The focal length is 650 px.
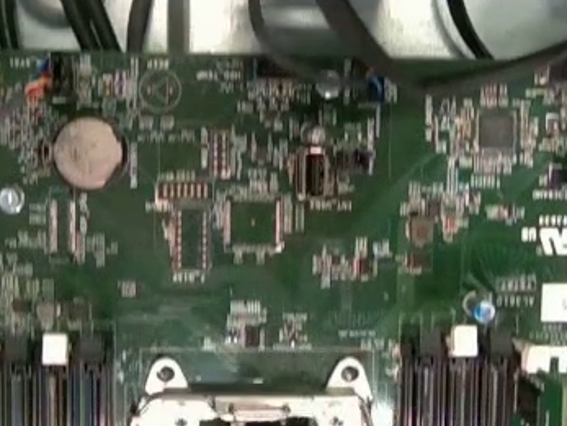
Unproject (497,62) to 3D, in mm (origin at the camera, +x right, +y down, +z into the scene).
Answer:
(63, -45, 193)

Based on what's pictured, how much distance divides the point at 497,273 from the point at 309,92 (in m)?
0.081

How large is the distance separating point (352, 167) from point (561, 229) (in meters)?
0.069

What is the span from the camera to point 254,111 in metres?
0.194

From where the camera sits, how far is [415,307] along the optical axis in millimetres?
204

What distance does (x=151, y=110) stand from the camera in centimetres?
19.1

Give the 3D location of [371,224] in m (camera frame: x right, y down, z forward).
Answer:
(0.027, 0.003, 0.200)

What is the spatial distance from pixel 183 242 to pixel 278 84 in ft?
0.182

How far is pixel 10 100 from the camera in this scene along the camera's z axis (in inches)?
6.68

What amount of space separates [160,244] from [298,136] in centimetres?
5.3

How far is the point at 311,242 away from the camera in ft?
0.653

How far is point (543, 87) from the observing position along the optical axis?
0.202 m

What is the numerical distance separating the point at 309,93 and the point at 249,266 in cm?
5.5

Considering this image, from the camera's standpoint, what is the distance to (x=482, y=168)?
20.2 centimetres

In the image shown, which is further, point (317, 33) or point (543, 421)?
point (317, 33)

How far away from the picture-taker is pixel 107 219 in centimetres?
19.2

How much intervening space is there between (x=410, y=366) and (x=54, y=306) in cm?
10.9

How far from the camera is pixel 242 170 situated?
19.5 centimetres

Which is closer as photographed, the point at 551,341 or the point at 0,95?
the point at 0,95

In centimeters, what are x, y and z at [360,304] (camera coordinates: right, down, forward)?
(2.3, 2.8, 20.2)
